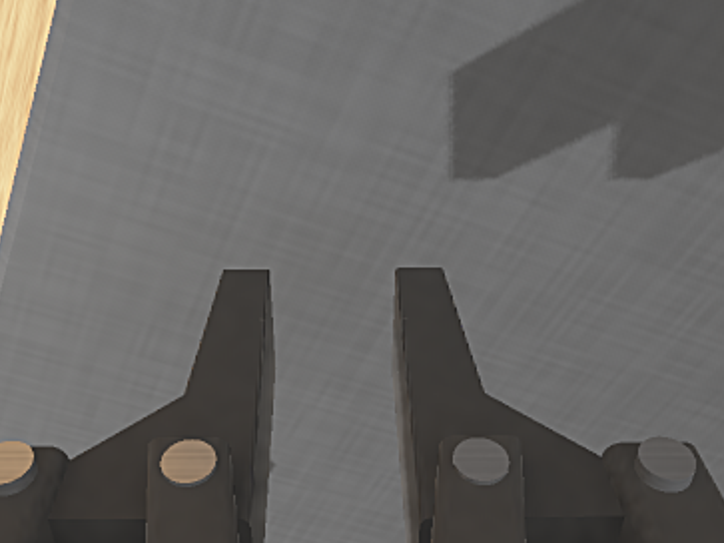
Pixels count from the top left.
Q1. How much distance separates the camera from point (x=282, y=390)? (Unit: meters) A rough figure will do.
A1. 0.14 meters

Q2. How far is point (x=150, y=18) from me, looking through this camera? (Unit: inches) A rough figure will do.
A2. 4 inches

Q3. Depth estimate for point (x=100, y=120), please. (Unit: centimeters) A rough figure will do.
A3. 11 centimeters

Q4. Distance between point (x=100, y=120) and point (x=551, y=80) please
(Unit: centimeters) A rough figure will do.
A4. 5 centimeters

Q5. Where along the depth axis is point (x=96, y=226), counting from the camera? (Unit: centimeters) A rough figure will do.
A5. 12 centimeters

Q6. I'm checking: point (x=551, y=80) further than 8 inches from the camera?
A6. No

